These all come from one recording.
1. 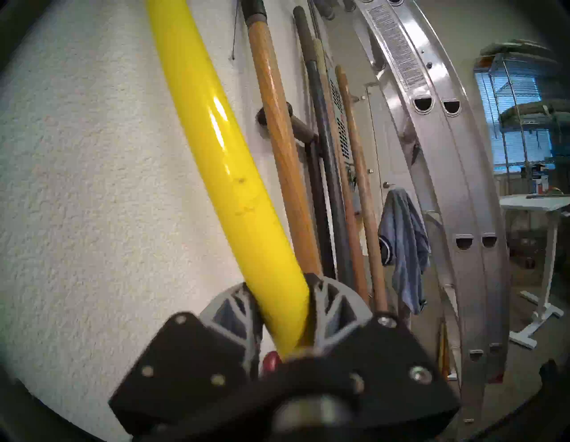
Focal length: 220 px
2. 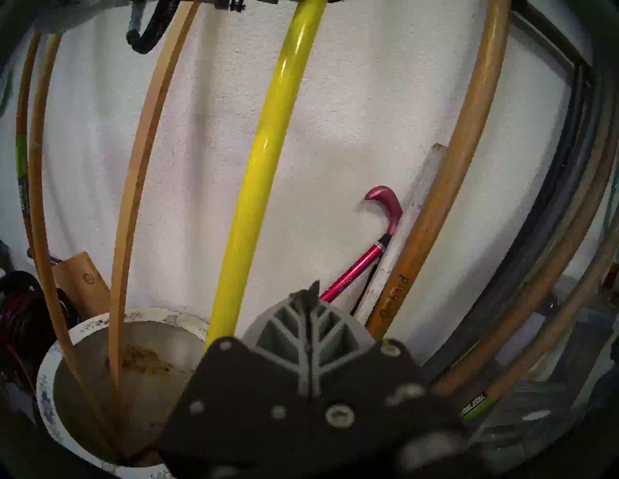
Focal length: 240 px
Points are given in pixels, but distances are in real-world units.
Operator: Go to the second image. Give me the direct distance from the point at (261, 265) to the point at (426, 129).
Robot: The distance separating the point at (261, 265) and the point at (426, 129) is roughly 35.5 centimetres.
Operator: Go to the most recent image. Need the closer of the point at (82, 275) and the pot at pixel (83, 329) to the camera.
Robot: From the camera's viewpoint, the closer of the point at (82, 275) and the pot at pixel (83, 329) is the pot at pixel (83, 329).
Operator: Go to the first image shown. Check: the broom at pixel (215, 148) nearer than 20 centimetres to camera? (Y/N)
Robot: Y
